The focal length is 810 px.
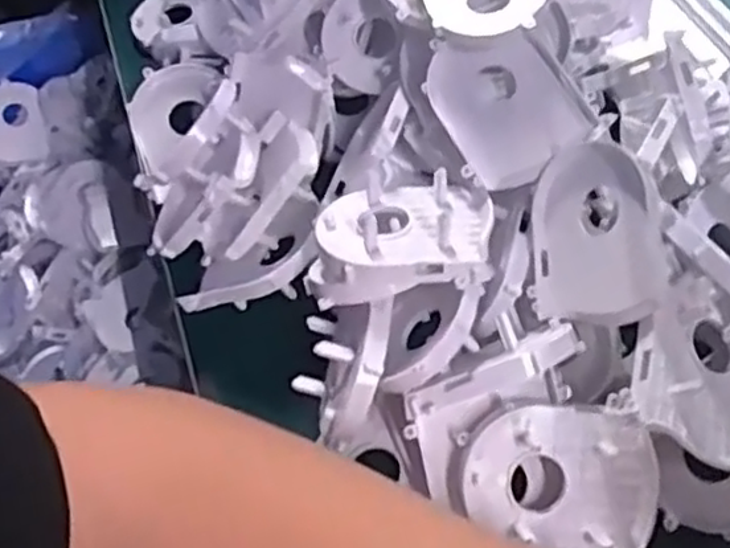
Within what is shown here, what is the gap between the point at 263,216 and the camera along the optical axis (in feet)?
1.385

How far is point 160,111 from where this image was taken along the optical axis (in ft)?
1.620

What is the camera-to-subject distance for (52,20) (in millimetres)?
784

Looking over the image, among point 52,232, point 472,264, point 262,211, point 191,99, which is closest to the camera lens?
point 472,264

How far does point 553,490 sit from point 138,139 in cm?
30.7

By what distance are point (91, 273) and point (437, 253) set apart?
17.42 inches

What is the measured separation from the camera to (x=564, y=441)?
0.363 meters

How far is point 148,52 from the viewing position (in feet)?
1.820

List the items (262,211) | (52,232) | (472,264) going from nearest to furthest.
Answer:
(472,264) → (262,211) → (52,232)

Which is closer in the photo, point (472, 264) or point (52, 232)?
point (472, 264)

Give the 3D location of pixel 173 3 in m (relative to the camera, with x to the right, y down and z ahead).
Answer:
(-0.138, -0.198, 0.579)

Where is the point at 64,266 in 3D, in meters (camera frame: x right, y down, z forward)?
(-0.264, -0.012, 0.757)

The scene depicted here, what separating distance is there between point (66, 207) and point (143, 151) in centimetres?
28.2

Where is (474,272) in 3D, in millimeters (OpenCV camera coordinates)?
(49, -2, 359)

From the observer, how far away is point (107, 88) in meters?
0.806

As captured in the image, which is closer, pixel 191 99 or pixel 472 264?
pixel 472 264

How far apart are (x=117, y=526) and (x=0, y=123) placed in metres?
0.623

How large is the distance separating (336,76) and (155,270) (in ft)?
1.008

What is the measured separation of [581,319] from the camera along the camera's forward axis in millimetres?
378

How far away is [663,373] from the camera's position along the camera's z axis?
0.348m

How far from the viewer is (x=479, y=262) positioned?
36.0cm

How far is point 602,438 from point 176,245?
0.235 m
